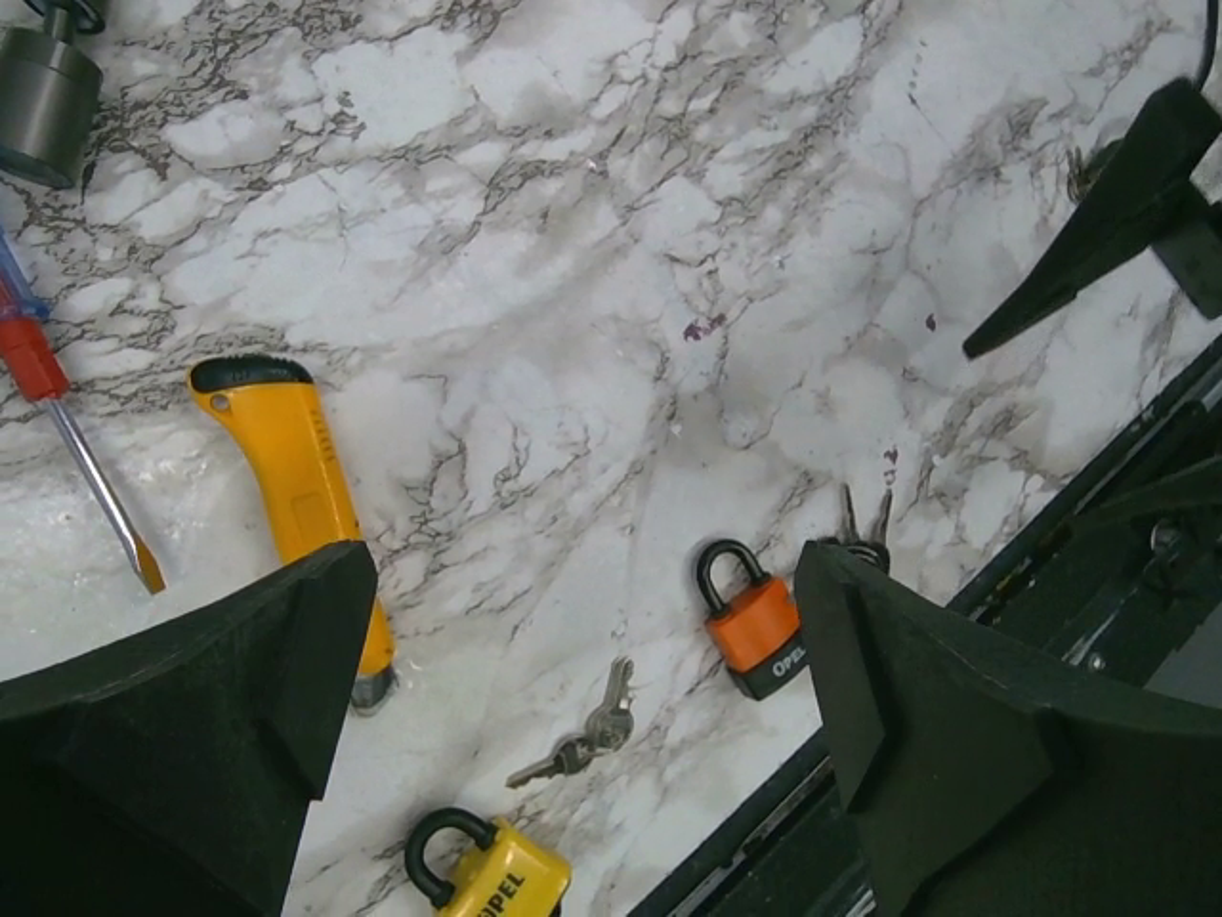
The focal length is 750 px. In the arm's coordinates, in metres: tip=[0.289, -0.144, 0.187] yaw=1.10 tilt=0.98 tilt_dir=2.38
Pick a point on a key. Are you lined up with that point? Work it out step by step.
Key: at (569, 759)
Where the gripper would land if lowered vertically: (435, 531)
Gap right in the image ≈ 0.061 m
Gap up in the image ≈ -0.102 m
Image right, in the arm's axes = (cos(yaw), sin(yaw)) = (cos(1.10), sin(1.10)) = (0.454, 0.891)
Image up, in the arm's axes = (-sin(yaw), cos(yaw)) = (-0.891, 0.454)
Move = gap right × image right + gap up × image up = 0.061 × (0.454, 0.891) + (-0.102) × (-0.891, 0.454) = (0.119, 0.008) m
Target = tip + move = (0.289, -0.144) + (0.119, 0.008) = (0.408, -0.136) m
Length of the move = √(0.119² + 0.008²) = 0.119 m
Lined up (within 0.02 m)? 0.119 ≥ 0.02, so no
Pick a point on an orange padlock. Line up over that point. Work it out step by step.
Orange padlock: at (757, 629)
Where the gripper would land if lowered vertically: (435, 531)
Gap right in the image ≈ 0.144 m
Gap up in the image ≈ -0.047 m
Image right, in the arm's axes = (cos(yaw), sin(yaw)) = (cos(1.10), sin(1.10)) = (0.454, 0.891)
Image up, in the arm's axes = (-sin(yaw), cos(yaw)) = (-0.891, 0.454)
Move = gap right × image right + gap up × image up = 0.144 × (0.454, 0.891) + (-0.047) × (-0.891, 0.454) = (0.107, 0.107) m
Target = tip + move = (0.289, -0.144) + (0.107, 0.107) = (0.396, -0.037) m
Length of the move = √(0.107² + 0.107²) = 0.151 m
Lined up to begin with (within 0.02 m)? 0.151 ≥ 0.02, so no
